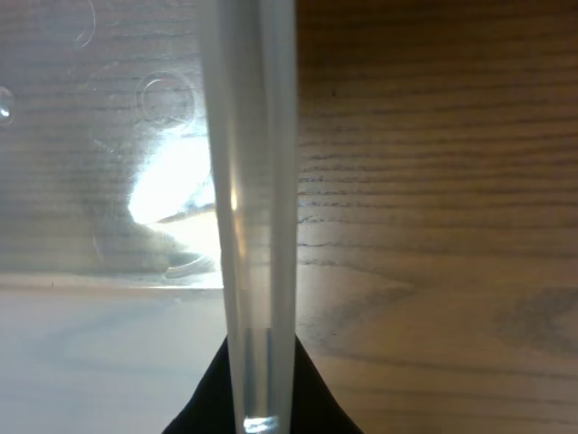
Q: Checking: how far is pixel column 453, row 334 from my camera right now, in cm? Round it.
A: 19
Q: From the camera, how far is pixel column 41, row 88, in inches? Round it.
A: 5
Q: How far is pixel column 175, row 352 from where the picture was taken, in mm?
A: 195
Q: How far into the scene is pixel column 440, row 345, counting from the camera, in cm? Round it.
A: 19
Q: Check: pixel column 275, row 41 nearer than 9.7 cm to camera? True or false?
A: false
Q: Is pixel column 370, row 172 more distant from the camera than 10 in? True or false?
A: false
